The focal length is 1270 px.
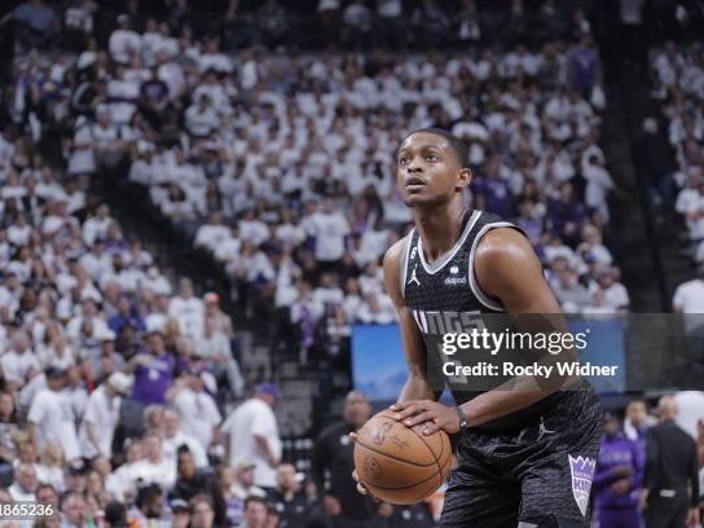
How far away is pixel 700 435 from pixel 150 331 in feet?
18.6

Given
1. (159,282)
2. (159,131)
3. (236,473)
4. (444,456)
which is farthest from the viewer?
(159,131)

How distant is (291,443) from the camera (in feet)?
43.3

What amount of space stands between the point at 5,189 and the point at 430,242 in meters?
11.0

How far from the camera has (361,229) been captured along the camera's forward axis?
1631 cm

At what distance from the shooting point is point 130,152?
16.9 metres

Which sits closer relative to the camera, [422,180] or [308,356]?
[422,180]

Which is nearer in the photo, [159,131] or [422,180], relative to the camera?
[422,180]

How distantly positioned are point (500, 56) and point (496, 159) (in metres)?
3.74

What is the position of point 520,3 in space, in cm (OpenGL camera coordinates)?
(297, 459, -2227)

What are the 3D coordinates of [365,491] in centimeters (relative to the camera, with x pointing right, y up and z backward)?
(6, -94, -526)

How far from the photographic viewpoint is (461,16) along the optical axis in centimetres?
2142

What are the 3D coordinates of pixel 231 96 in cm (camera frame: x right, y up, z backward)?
(-178, 247, -1866)

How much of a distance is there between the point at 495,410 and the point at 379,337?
8.12 m

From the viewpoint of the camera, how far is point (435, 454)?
4.96 metres

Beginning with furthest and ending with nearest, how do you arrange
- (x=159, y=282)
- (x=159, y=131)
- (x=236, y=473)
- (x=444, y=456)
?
(x=159, y=131) > (x=159, y=282) > (x=236, y=473) > (x=444, y=456)

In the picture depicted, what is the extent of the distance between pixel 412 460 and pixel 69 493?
16.8 ft

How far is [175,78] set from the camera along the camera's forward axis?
60.4 feet

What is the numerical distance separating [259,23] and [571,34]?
5.24 meters

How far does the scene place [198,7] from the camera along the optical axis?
2090 cm

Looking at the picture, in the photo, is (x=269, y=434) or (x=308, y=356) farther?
(x=308, y=356)

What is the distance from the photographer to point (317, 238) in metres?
15.9

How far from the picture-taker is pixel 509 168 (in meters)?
18.0
